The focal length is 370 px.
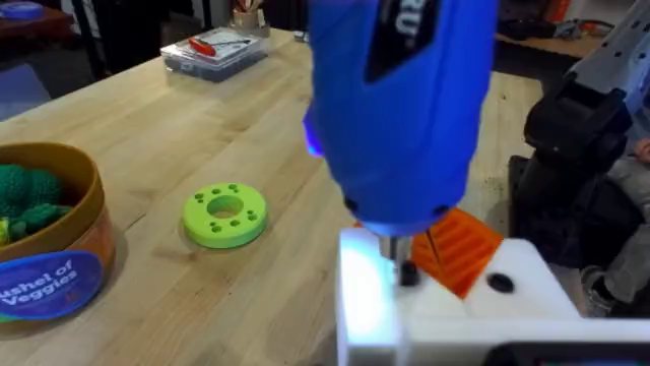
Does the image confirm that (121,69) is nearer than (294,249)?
No

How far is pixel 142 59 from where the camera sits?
2393 millimetres

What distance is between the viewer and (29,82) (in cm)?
143.6

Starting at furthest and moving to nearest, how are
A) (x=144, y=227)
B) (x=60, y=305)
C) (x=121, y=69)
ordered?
1. (x=121, y=69)
2. (x=144, y=227)
3. (x=60, y=305)

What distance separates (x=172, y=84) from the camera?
0.67 meters

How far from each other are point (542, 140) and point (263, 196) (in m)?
0.30

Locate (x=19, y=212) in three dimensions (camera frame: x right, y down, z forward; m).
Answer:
(-0.231, 0.020, 0.283)

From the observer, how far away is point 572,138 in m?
0.34

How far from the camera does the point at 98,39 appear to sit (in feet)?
8.56

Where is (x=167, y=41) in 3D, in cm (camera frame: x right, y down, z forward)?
(-103.3, -96.9, 246.6)

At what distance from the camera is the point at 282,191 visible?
1.489 feet

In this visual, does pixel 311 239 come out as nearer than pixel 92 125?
Yes

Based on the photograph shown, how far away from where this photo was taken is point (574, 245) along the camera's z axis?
0.38m

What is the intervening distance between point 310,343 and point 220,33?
2.361ft

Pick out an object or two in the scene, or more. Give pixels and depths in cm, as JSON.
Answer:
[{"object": "tan bucket", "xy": [51, 239], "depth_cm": 24.8}, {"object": "bright green disc", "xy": [224, 215], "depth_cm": 40.5}]

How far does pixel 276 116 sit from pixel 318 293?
13.75 inches

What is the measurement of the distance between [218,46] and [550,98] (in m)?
0.60

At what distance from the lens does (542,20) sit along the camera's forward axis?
174.5 cm
